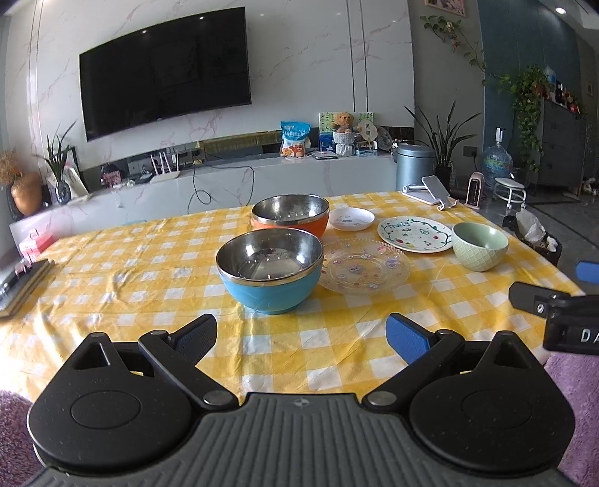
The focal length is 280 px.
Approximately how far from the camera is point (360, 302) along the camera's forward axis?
339 mm

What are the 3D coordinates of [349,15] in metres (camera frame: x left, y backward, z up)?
(-0.338, -1.392, 1.614)

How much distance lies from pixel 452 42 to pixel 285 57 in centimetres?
137.8

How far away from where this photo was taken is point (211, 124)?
1.653 meters

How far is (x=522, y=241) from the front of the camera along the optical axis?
0.762 metres

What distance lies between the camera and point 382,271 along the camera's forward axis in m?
0.388

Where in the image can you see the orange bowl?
(291,219)

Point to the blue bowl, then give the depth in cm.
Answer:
(270, 270), 34.5 cm

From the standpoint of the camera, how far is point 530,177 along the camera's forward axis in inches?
72.97

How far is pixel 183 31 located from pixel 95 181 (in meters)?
1.277

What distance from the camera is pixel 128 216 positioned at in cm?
157.0

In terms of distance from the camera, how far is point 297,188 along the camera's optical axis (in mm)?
1695

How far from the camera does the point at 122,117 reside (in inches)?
56.06

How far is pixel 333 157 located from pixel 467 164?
131.7cm

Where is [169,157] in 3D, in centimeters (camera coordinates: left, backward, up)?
(87.5, -165.9, 62.2)

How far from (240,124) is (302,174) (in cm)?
55.0

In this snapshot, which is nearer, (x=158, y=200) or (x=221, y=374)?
(x=221, y=374)

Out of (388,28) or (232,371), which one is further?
(388,28)

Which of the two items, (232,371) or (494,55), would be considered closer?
(232,371)

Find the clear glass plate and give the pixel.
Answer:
(365,267)
